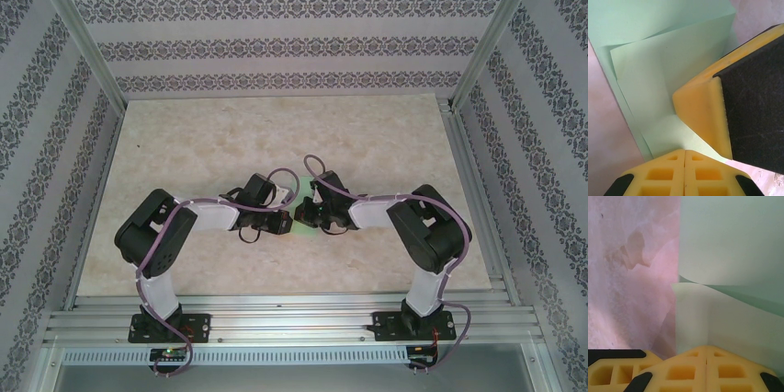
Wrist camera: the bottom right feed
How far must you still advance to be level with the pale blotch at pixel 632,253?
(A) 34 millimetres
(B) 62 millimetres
B
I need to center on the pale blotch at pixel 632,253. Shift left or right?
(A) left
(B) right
A
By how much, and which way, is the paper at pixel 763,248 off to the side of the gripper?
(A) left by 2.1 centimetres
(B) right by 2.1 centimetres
B
